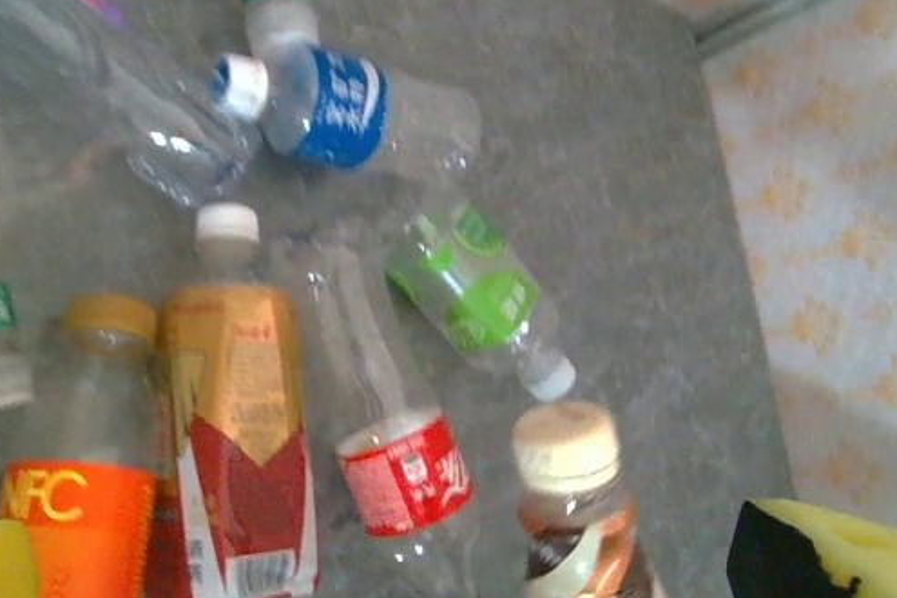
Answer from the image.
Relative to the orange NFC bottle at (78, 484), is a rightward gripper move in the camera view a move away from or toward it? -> Away from
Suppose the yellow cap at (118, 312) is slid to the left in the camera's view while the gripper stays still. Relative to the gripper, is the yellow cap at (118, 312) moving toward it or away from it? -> Away from it
